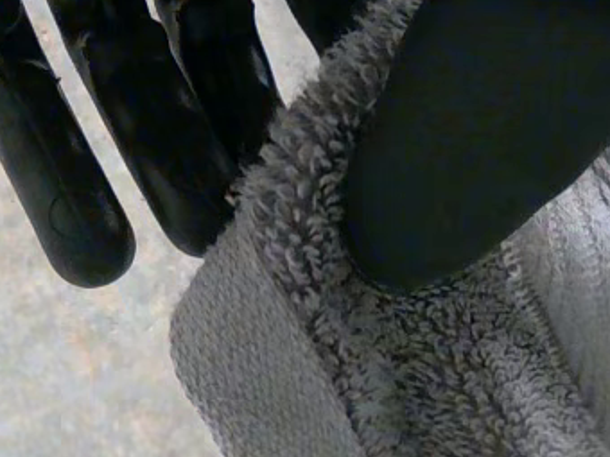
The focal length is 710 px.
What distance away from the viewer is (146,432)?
63.9cm

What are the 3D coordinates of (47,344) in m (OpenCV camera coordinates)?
(-0.226, 0.102, 0.608)

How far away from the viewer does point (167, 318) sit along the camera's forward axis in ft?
2.087

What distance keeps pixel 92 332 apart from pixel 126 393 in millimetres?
65

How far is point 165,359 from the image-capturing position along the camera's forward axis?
0.640 metres

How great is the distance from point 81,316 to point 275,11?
322 mm

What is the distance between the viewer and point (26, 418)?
60.7 cm

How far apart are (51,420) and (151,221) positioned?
0.652ft

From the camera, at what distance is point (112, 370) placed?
2.054 feet

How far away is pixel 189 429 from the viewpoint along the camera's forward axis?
651 mm

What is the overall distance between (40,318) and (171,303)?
4.47 inches

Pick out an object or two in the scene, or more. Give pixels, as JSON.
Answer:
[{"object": "towel", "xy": [580, 420]}]

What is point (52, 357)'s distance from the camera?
2.001 feet

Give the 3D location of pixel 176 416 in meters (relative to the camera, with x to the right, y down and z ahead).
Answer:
(-0.120, 0.176, 0.647)

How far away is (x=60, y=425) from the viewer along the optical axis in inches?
24.25
